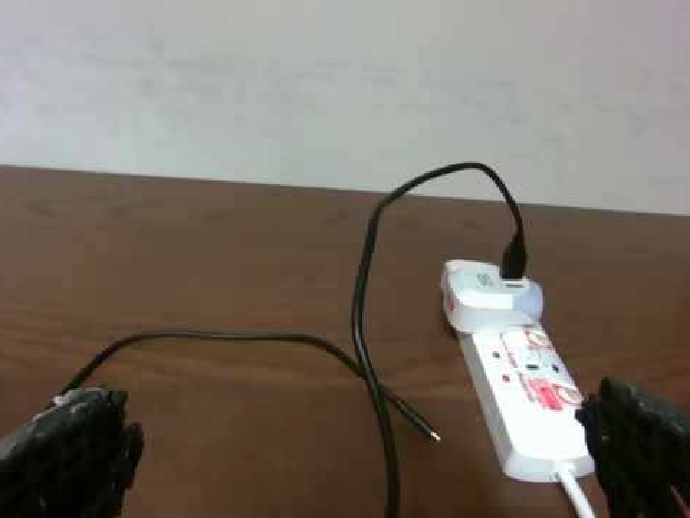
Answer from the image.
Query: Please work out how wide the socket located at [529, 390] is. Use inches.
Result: Just about 2.4in.
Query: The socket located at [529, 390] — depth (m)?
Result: 0.293m, roughly.
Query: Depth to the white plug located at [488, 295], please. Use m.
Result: Around 0.333m.
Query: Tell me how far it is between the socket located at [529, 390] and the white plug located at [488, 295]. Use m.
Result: Around 0.071m, point to point.
